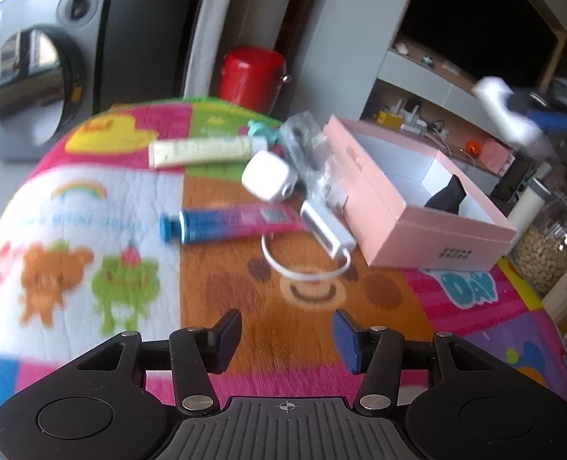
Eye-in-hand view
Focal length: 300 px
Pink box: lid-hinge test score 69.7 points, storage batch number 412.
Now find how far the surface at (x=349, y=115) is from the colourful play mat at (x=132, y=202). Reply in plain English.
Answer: Estimated: 173.7 cm.
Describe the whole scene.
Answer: Small items, including a white block and a pink and blue piece, are scattered on a bright mat printed with cartoon figures and a rainbow. An open pink box stands on the right, and a black game controller fills the bottom of the view. Behind them are a red container and a front-loading machine with a round door.
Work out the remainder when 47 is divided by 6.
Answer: The remainder is 5, because 6 times 7 is 42 and 47 minus 42 is 5.
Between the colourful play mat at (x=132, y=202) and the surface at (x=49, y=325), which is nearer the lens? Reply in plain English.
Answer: Going with the surface at (x=49, y=325).
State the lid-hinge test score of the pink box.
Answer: The pink box's lid-hinge test score is 69.7 points.
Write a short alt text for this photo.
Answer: A black game controller sits in front of a colourful patterned mat scattered with small items and a pink box.
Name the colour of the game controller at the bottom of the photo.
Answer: The game controller is black.
